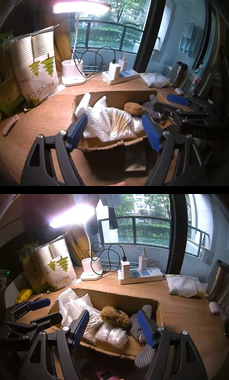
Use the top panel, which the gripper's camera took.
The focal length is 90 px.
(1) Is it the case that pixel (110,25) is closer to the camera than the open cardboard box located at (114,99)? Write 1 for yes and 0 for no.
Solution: 0
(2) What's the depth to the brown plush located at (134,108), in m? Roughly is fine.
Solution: 0.20 m
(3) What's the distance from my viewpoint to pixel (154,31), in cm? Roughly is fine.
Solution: 39 cm
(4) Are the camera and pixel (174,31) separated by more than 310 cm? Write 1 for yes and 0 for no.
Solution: 0
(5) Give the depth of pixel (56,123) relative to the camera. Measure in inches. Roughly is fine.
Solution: 7 in
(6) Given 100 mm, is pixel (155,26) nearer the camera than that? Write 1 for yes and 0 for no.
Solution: 0
